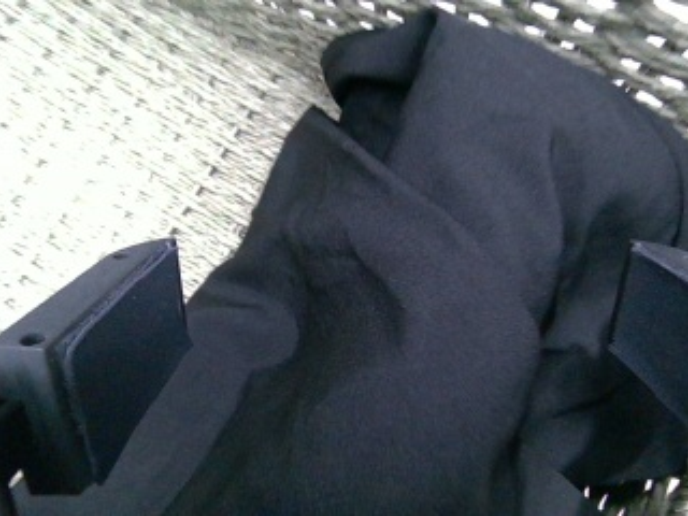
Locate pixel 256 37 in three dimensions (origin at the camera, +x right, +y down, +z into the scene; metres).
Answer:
(-0.040, -0.101, 0.215)

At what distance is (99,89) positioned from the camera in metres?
0.22

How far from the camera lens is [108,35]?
0.23m

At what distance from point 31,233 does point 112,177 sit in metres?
0.04

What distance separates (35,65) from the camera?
8.97 inches

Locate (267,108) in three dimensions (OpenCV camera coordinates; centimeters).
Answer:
(-3.5, -6.9, 21.6)

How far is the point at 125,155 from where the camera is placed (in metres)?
0.22

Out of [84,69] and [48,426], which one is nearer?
[48,426]

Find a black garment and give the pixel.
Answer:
(416, 299)

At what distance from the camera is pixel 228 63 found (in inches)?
8.74

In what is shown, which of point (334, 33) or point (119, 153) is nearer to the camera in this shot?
point (334, 33)

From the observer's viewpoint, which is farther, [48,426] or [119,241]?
[119,241]

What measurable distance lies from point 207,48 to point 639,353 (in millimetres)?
219

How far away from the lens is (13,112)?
0.22m

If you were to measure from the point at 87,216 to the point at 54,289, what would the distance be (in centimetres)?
3.4

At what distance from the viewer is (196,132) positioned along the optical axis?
216mm

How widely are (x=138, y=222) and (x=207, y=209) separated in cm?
3.1

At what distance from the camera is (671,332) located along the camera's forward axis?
0.08 metres
